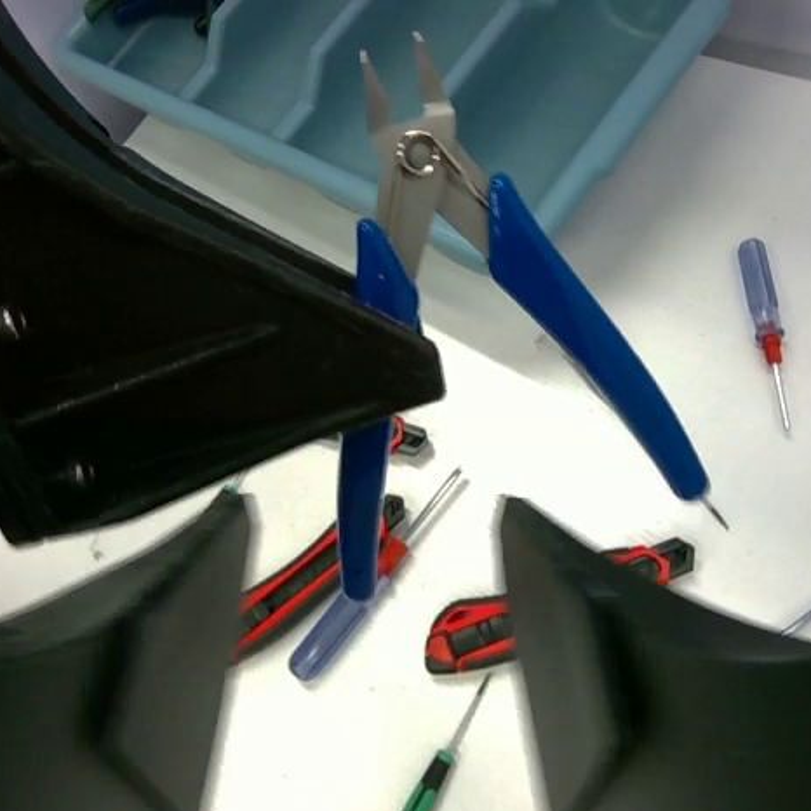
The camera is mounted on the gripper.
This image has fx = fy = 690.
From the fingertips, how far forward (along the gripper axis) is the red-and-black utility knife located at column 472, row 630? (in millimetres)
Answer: Something like 79 mm.
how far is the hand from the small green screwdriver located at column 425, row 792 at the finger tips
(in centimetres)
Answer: Approximately 28.7 cm.
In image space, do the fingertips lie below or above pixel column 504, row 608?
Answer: In the image, the fingertips are above pixel column 504, row 608.
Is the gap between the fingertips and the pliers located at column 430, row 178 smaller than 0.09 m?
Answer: yep
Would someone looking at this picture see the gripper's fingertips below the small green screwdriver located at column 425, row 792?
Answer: Nope.
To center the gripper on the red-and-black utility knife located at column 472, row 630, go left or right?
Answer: Right, as far as I can tell.
